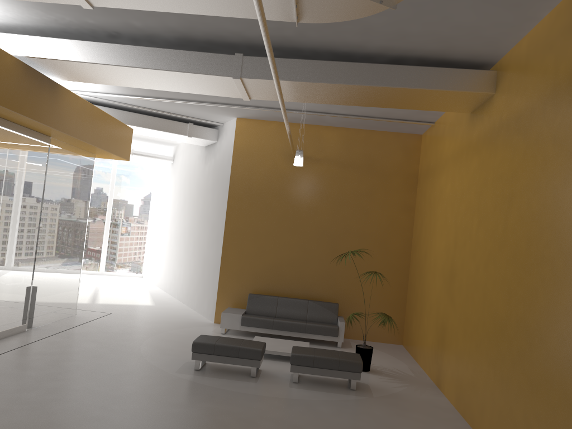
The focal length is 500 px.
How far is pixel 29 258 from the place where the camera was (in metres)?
8.18

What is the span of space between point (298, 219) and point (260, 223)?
0.83 m

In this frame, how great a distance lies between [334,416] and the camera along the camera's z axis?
5755 millimetres

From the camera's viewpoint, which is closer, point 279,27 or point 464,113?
point 279,27

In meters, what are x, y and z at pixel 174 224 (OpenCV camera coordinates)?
(-3.30, 0.29, 14.68)

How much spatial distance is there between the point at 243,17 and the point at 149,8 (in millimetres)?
931

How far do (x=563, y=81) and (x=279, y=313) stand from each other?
23.1 ft

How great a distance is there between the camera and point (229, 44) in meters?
6.63

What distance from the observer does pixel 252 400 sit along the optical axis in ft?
19.8

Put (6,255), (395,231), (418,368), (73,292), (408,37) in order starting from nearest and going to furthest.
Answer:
1. (408,37)
2. (6,255)
3. (418,368)
4. (73,292)
5. (395,231)

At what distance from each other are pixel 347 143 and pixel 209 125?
3514mm

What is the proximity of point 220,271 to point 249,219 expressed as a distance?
50.9 inches

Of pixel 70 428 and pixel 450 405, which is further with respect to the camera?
pixel 450 405

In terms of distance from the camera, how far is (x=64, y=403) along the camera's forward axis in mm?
5319

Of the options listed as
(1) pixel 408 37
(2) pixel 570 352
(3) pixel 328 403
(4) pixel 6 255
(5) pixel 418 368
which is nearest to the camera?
(2) pixel 570 352

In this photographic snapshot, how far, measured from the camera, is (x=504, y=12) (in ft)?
16.4

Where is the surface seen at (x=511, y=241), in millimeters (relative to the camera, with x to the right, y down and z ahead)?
(2395, 281, 5250)

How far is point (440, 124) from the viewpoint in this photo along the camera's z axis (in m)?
9.05

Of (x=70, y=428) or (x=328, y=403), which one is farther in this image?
(x=328, y=403)

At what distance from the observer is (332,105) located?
9120mm

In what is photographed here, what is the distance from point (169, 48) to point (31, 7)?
1761 millimetres

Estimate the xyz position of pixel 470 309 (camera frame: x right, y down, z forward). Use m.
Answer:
(2.36, 1.21, 6.34)

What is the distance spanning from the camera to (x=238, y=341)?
7.29 meters
